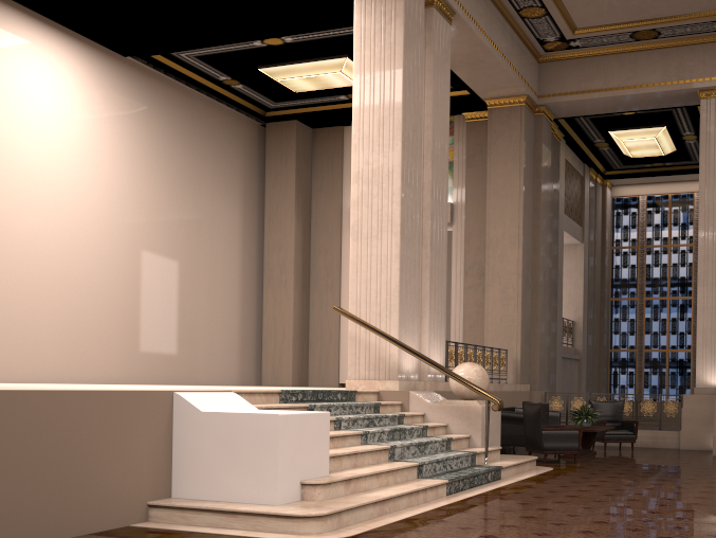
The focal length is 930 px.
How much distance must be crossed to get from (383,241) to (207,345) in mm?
6895

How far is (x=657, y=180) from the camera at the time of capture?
78.1 feet

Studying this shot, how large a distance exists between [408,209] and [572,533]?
20.7 ft

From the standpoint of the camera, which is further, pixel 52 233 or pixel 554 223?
pixel 554 223

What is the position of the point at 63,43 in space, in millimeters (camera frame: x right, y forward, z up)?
(-4417, 14809, 3346)

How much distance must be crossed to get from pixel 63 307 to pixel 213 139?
522 cm

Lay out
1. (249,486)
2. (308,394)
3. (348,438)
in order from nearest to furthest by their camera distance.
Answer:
1. (249,486)
2. (348,438)
3. (308,394)

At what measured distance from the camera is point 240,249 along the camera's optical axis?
19.0m

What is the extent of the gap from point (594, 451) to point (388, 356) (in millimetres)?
4736

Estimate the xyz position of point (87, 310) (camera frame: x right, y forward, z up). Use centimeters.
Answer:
(-424, 1486, -67)

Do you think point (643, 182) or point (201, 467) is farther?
point (643, 182)

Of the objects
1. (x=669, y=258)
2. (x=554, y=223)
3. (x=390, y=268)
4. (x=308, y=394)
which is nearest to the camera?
(x=308, y=394)

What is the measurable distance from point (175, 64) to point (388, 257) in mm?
6928

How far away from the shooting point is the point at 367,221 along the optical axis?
12032 mm

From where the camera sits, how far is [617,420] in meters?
15.7

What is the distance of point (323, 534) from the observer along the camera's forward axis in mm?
6258

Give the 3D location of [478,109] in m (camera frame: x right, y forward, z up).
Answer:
(2.33, 18.31, 3.03)

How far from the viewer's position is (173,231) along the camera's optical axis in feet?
55.8

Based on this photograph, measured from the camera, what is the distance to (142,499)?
6724 mm

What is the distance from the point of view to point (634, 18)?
16208mm

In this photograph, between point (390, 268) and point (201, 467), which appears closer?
point (201, 467)

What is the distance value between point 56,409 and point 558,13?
12.3 m

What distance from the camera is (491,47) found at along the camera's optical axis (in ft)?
49.8
